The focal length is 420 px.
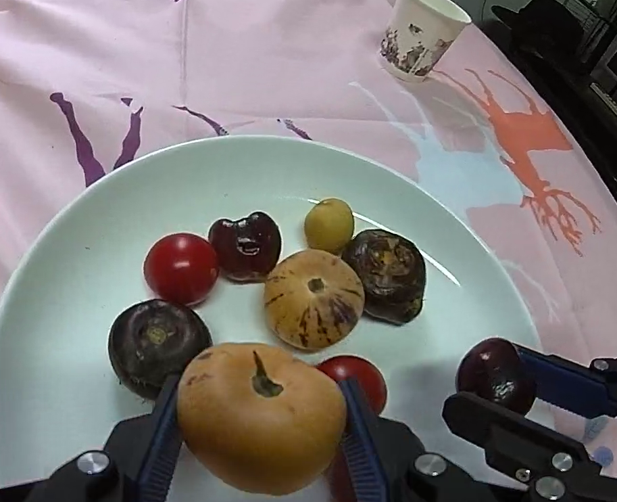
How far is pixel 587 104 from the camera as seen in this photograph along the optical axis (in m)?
0.831

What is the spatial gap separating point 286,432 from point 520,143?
36.3 centimetres

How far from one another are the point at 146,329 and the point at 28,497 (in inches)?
3.48

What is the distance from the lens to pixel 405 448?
8.4 centimetres

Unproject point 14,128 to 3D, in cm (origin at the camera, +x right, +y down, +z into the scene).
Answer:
(-18.7, -8.4, 21.2)

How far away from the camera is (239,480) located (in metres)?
0.091

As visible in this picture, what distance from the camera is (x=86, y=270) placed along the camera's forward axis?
15.8 centimetres

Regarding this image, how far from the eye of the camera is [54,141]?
0.214 metres

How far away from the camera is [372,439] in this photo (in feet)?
0.285

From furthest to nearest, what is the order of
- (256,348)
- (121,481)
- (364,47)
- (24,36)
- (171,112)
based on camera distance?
1. (364,47)
2. (24,36)
3. (171,112)
4. (256,348)
5. (121,481)

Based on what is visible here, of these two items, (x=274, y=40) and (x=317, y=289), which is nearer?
(x=317, y=289)

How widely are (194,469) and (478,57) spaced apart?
0.510 metres

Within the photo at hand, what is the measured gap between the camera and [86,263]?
0.520 ft

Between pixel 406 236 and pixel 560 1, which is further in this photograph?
pixel 560 1

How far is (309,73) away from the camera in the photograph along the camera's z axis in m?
0.325

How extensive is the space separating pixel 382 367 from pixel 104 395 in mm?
127

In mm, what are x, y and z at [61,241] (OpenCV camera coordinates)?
(-102, -5, 151)
